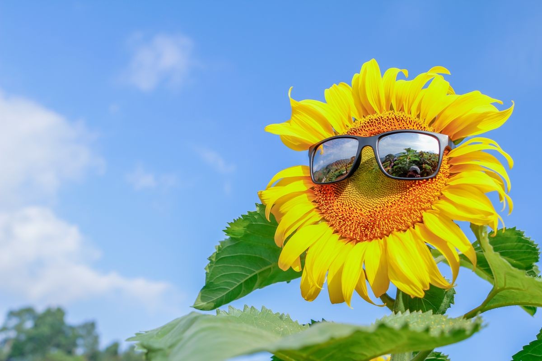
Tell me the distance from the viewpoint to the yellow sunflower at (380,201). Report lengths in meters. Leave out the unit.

0.761

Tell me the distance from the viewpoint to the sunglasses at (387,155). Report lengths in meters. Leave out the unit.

0.768

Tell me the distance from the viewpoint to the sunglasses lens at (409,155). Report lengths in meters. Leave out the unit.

0.758

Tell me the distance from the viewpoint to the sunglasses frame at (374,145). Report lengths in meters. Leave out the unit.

0.776

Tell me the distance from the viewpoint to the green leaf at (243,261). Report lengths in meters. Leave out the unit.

0.828

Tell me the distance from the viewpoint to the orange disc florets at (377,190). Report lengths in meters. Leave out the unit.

0.774

